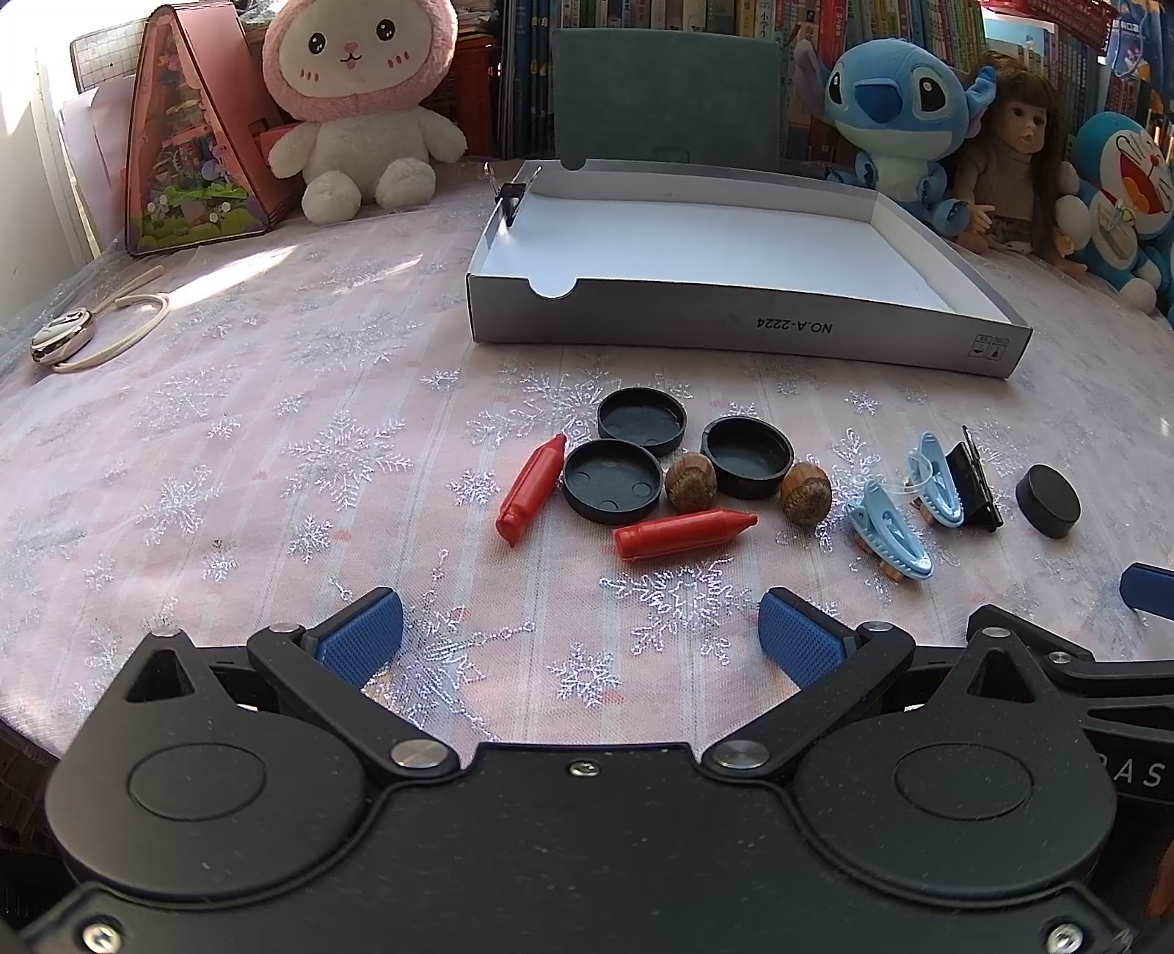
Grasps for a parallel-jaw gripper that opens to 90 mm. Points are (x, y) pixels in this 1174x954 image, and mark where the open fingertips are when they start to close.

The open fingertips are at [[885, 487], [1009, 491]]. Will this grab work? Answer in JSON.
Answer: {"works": true}

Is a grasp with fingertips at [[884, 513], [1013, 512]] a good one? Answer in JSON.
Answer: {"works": false, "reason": "slips"}

